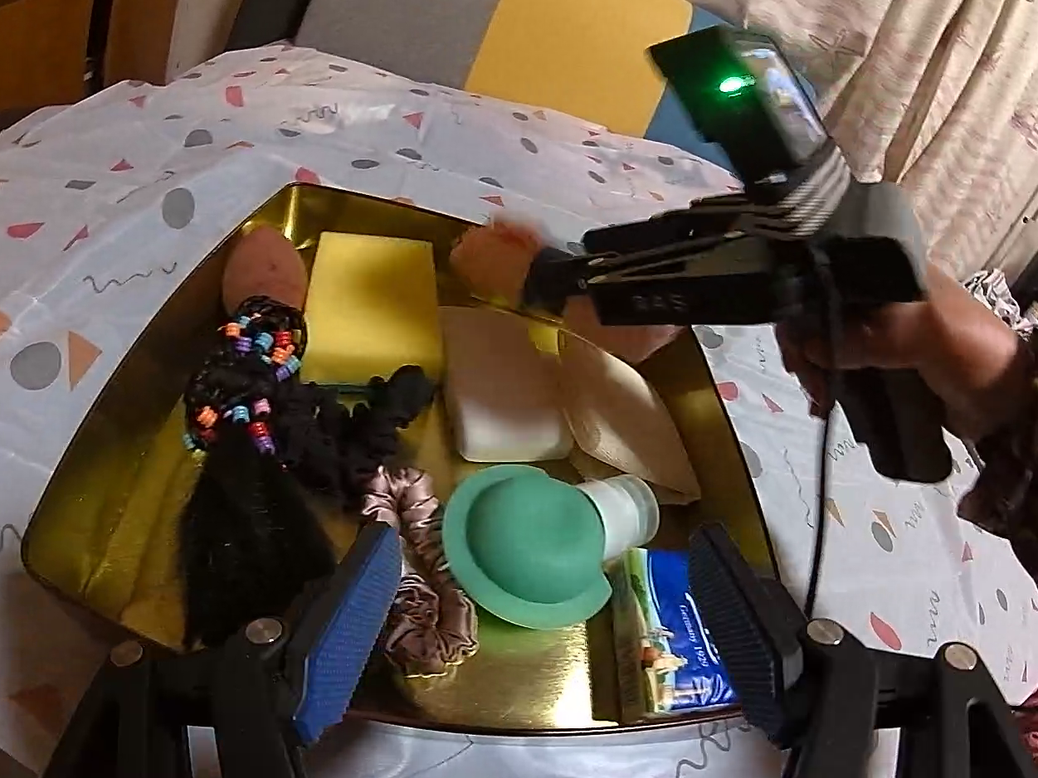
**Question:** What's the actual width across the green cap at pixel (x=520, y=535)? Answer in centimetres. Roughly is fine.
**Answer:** 6cm

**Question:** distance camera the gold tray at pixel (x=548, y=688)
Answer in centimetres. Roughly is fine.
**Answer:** 17cm

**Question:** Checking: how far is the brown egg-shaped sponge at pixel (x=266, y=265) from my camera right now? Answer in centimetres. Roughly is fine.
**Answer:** 22cm

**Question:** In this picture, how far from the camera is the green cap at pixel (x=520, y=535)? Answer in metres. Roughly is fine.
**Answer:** 0.18m

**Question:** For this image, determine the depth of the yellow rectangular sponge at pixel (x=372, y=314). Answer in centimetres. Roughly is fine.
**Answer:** 24cm

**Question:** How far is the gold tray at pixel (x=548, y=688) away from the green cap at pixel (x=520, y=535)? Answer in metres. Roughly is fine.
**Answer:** 0.06m

